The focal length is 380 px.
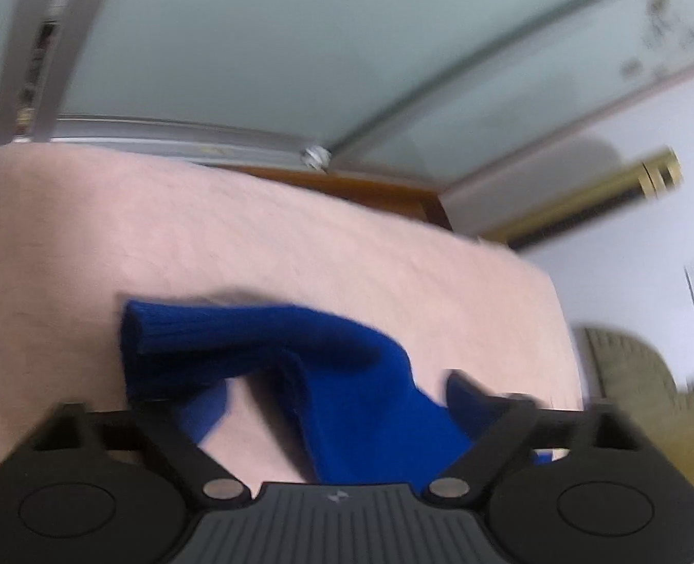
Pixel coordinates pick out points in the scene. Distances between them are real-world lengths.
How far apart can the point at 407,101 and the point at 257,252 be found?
750 mm

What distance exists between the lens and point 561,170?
1.285 meters

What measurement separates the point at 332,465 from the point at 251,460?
0.120 ft

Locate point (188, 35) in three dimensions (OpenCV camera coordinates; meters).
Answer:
(-0.230, -0.364, 0.448)

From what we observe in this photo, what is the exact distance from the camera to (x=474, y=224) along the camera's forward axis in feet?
5.049

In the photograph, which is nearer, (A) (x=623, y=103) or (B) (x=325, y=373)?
(B) (x=325, y=373)

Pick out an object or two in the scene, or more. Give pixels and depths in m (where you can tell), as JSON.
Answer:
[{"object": "ribbed sleeve cuff", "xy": [161, 347]}, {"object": "pink cover", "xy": [238, 240], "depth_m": 0.168}]

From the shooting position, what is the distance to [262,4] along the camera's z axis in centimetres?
43.6

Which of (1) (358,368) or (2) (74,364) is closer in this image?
(2) (74,364)

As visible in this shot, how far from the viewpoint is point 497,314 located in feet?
1.291

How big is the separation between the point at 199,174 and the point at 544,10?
762mm

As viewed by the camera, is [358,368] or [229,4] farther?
[229,4]

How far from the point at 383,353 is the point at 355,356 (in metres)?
0.016

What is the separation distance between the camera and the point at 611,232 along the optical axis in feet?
3.945

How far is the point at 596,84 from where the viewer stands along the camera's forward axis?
86.9 centimetres

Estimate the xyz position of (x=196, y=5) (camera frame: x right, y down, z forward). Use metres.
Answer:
(-0.202, -0.379, 0.398)

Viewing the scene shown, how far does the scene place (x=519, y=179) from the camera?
1.393 meters

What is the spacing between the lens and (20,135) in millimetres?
514
